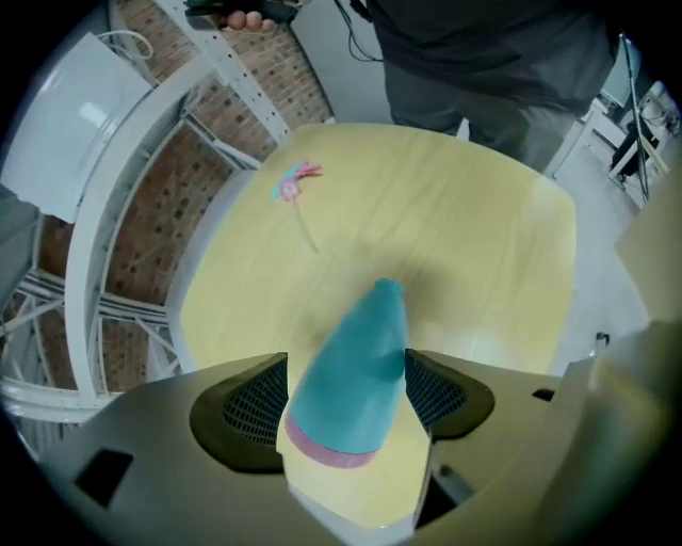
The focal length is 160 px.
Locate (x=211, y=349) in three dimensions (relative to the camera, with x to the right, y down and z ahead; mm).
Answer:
(-242, 138, 223)

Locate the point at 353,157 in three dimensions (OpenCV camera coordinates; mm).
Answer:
(12, -197, 241)

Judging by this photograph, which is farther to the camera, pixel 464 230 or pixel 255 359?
pixel 464 230

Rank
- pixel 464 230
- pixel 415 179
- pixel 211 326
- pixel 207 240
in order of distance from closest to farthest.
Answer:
1. pixel 464 230
2. pixel 415 179
3. pixel 211 326
4. pixel 207 240

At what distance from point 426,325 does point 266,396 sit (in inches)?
5.83

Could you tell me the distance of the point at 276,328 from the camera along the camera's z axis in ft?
0.645

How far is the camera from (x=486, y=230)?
0.153 metres

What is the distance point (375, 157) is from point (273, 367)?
29.5 cm

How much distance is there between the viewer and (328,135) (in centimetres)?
28.4

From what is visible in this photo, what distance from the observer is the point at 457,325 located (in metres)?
0.140

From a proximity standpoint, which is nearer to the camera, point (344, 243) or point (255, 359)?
point (255, 359)

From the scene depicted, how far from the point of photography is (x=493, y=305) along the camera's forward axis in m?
0.132

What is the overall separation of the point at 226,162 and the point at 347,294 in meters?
1.054

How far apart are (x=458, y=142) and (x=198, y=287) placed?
57.7 cm

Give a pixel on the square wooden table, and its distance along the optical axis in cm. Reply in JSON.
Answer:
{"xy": [480, 236], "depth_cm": 15.4}

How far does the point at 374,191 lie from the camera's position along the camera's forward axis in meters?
0.209

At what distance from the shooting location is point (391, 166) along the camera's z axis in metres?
0.214

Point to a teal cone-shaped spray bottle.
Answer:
(357, 368)

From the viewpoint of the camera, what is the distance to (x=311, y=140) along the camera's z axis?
0.976ft
